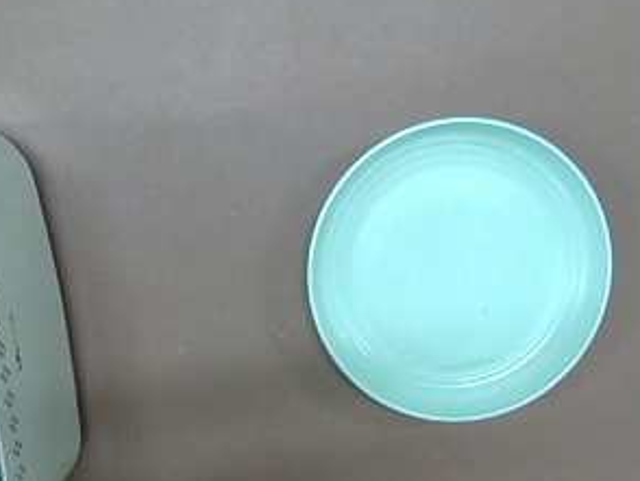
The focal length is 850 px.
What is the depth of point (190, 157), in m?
0.56
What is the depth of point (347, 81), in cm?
54.7
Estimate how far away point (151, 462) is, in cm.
59.3
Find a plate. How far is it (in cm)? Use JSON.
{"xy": [460, 260], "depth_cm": 56.5}
